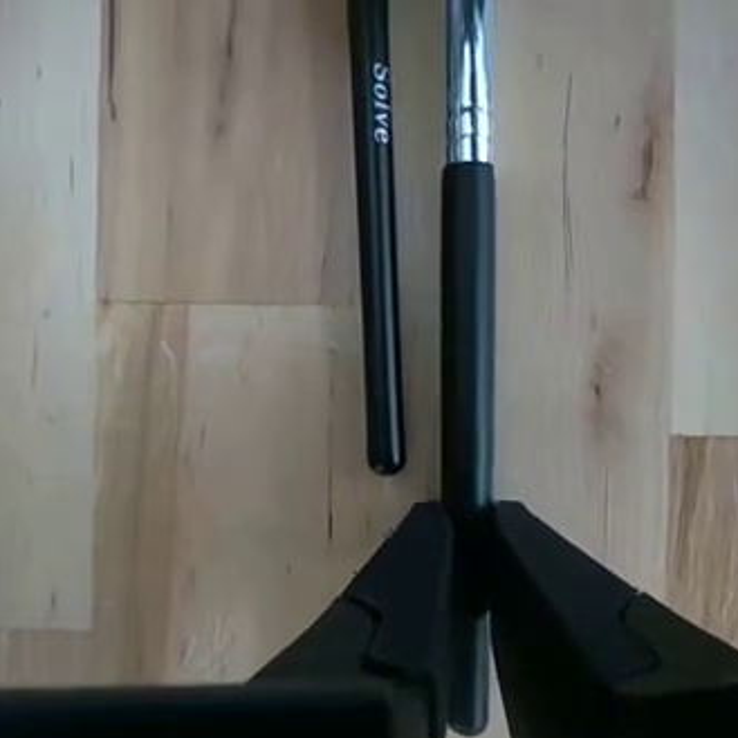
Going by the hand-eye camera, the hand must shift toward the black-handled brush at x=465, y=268 up.
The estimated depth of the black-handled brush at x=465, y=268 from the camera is 3.5 inches.
